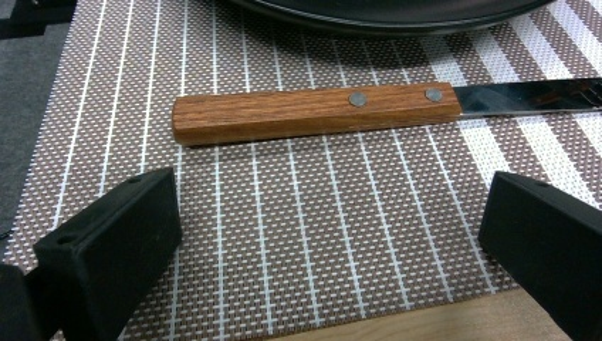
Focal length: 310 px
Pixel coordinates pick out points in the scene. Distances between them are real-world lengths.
The estimated distance from pixel (102, 209) to pixel (280, 246) is 4.8 cm.
Of the two, pixel (135, 205) and pixel (280, 246), the farther is pixel (280, 246).
Pixel (473, 16) lies at a distance from pixel (135, 205) of about 12.2 cm.
Looking at pixel (102, 209) and pixel (367, 125), what sits nearer the lens is pixel (102, 209).
The estimated depth of pixel (473, 16) from the camera is 10.8 cm.
The camera is separated from pixel (273, 232) by 9.4 cm.
The distance from the camera to pixel (392, 202) is 9.9 cm.
